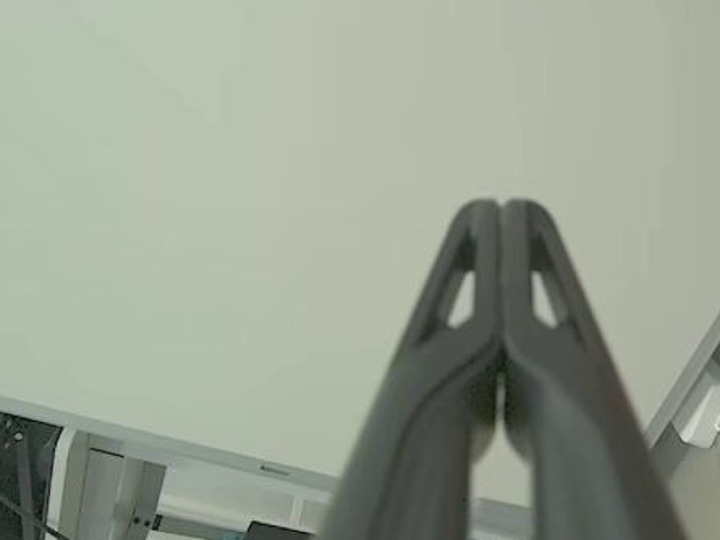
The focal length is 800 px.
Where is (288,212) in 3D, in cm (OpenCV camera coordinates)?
(-7.2, -5.9, 83.5)

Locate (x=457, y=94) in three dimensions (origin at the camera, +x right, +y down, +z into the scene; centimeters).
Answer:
(8.9, -16.5, 73.9)

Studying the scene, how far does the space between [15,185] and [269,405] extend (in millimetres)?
367

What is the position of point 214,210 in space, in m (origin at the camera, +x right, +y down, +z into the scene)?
(-0.146, -0.061, 0.845)

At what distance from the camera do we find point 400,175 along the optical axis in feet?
2.610

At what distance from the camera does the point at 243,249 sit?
86.8 cm

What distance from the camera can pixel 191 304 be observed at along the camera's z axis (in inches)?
36.20

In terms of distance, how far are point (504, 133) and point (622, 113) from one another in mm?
116

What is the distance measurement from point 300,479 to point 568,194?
1.661 ft

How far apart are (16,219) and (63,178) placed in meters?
0.075

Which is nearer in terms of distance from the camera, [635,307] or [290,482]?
[635,307]

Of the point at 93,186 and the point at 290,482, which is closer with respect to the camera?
the point at 93,186

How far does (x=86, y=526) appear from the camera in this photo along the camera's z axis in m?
1.364

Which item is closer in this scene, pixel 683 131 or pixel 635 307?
pixel 683 131

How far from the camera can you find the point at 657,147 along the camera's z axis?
2.440 feet

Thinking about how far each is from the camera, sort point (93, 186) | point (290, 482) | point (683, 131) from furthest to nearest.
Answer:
point (290, 482), point (93, 186), point (683, 131)

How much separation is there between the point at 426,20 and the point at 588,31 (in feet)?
0.486

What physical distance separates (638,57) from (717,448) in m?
0.513

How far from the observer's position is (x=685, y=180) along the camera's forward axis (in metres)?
0.761

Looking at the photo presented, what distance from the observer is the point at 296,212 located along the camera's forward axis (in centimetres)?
83.4

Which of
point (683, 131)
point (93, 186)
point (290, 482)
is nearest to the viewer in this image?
point (683, 131)

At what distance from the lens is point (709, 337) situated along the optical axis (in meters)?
0.864

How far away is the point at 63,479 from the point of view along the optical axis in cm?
124.1
